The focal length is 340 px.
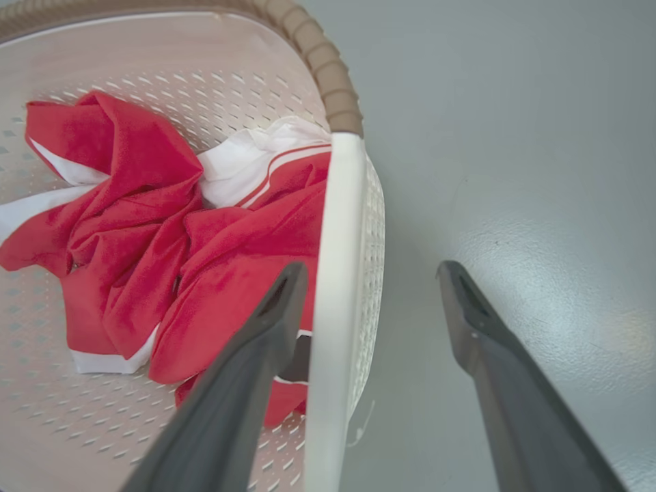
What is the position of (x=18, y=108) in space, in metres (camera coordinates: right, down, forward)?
(-0.185, -0.082, 0.206)

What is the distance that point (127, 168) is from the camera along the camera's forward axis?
0.21 meters

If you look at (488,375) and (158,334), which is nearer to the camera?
(488,375)

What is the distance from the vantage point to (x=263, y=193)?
234 millimetres

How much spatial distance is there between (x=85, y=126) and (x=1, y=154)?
0.06 m

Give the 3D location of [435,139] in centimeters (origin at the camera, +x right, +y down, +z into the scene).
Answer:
(7.8, -7.7, 23.5)

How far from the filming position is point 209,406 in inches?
2.57

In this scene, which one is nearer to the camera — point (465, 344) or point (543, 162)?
point (465, 344)

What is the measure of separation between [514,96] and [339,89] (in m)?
0.20

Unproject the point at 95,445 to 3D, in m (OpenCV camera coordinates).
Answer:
(-0.138, 0.118, 0.205)

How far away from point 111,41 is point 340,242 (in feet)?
0.54

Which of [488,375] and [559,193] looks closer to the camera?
[488,375]

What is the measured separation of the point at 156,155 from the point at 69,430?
180 mm

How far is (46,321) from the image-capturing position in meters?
0.26

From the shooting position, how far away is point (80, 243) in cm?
22.4

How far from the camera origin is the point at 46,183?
24.2 centimetres

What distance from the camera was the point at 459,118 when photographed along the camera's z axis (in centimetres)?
23.4

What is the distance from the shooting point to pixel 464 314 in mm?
82

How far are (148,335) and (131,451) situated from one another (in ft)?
0.23

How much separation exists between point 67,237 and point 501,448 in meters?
0.27

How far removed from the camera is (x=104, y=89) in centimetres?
20.3
